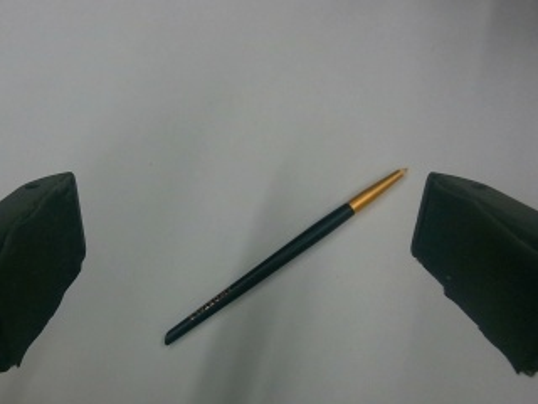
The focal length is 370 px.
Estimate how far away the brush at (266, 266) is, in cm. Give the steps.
True span: about 14.8 cm
Edges: (165, 338), (405, 170)
Span in the image = sqrt((405 - 165)^2 + (338 - 170)^2) = 293 px
Depth = focal length * true span / span in the image = 370 * 14.8 / 293 = 18.7 cm
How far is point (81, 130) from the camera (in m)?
0.210
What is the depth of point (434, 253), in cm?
8.4
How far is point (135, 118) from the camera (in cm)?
21.2
